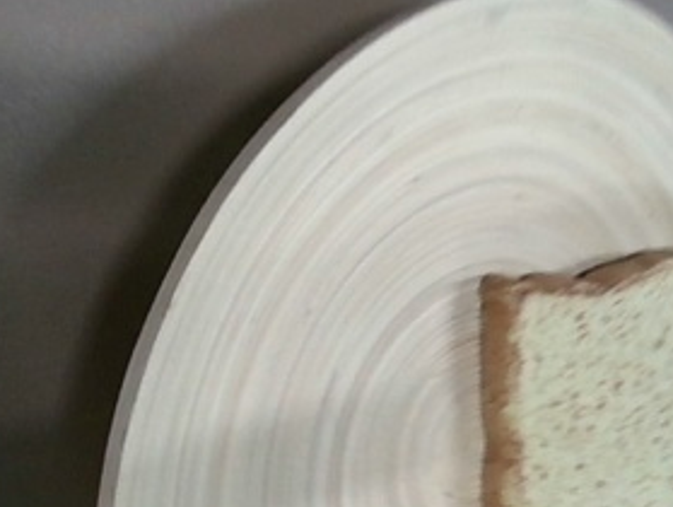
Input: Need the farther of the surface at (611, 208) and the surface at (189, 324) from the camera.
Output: the surface at (611, 208)
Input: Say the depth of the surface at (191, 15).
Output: about 0.256 metres
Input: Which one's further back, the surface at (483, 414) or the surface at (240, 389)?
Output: the surface at (483, 414)
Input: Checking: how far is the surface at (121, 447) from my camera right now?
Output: about 0.212 metres
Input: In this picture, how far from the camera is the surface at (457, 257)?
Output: about 0.304 metres
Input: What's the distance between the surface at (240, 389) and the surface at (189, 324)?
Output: about 0.033 metres
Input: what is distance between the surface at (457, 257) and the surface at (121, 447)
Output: about 0.134 metres
